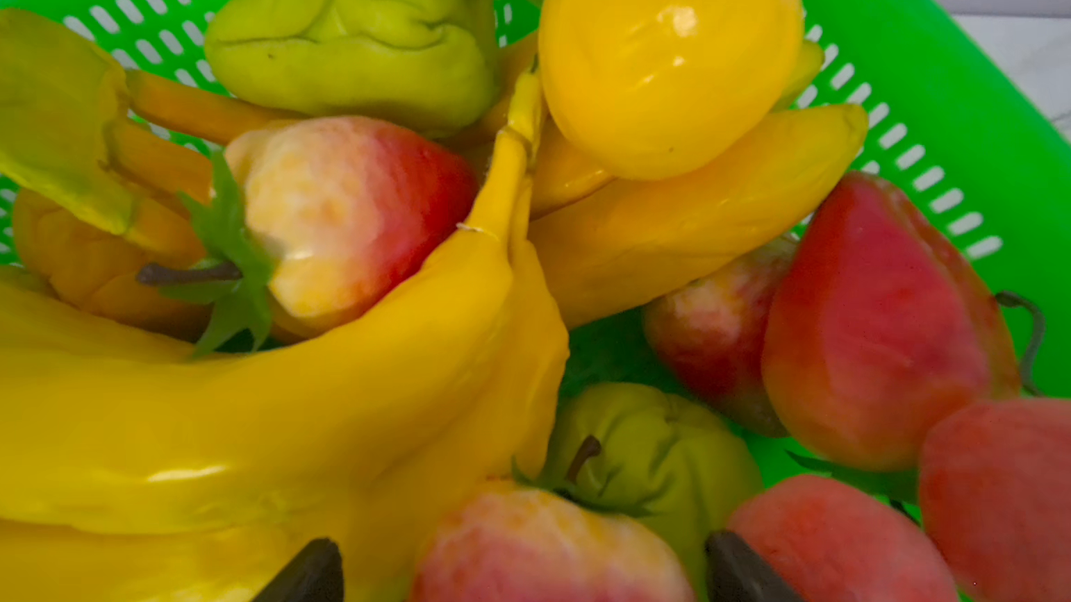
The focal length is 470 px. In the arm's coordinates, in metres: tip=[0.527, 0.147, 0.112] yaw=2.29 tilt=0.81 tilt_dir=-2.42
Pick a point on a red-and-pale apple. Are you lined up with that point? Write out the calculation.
Red-and-pale apple: at (544, 580)
Spot straight below the gripper: (512, 558)
Error right in the image ≈ 0.006 m
Error up in the image ≈ 0.000 m
Image right, in the arm's axes = (cos(yaw), sin(yaw)) = (cos(2.29), sin(2.29)) = (-0.659, 0.752)
Image up, in the arm's axes = (-sin(yaw), cos(yaw)) = (-0.752, -0.659)
Move = error right · image right + error up · image up = 0.006 · (-0.659, 0.752) + 0.000 · (-0.752, -0.659) = (-0.004, 0.005) m
Target = tip + move = (0.527, 0.147) + (-0.004, 0.005) = (0.523, 0.152) m
Distance to move = √((-0.004)² + 0.005²) = 0.006 m
Lined up (within 0.02 m)? 0.006 < 0.02, so yes
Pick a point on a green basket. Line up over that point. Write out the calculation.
Green basket: at (1013, 104)
Spot straight below the gripper: (512, 558)
Error right in the image ≈ 0.125 m
Error up in the image ≈ 0.096 m
Image right, in the arm's axes = (cos(yaw), sin(yaw)) = (cos(2.29), sin(2.29)) = (-0.659, 0.752)
Image up, in the arm's axes = (-sin(yaw), cos(yaw)) = (-0.752, -0.659)
Move = error right · image right + error up · image up = 0.125 · (-0.659, 0.752) + 0.096 · (-0.752, -0.659) = (-0.155, 0.031) m
Target = tip + move = (0.527, 0.147) + (-0.155, 0.031) = (0.372, 0.178) m
Distance to move = √((-0.155)² + 0.031²) = 0.158 m
Lined up before the move (within 0.02 m)? 0.158 ≥ 0.02, so no
